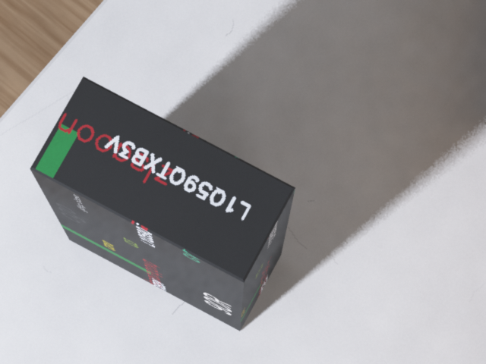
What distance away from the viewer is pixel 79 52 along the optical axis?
739 mm

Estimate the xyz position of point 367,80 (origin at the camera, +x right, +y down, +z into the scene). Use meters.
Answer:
(0.056, -0.046, 0.738)

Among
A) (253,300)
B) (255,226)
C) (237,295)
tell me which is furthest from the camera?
(253,300)

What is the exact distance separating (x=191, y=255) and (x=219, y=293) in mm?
61

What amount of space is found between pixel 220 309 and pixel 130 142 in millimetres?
124

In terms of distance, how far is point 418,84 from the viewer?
2.420ft

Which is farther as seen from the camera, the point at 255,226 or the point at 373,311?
the point at 373,311

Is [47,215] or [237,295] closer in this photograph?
[237,295]

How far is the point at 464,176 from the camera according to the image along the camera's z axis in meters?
0.729

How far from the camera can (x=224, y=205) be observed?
572 millimetres

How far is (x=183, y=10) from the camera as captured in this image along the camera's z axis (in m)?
0.744

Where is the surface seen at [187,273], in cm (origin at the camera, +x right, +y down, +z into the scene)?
(-2.1, 3.5, 62.0)

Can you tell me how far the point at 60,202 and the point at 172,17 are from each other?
0.507 feet

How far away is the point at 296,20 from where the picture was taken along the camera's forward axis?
74.3cm

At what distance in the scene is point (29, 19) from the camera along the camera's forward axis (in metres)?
1.622

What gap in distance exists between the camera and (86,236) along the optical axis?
678mm

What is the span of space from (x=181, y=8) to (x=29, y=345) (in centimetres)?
16.7
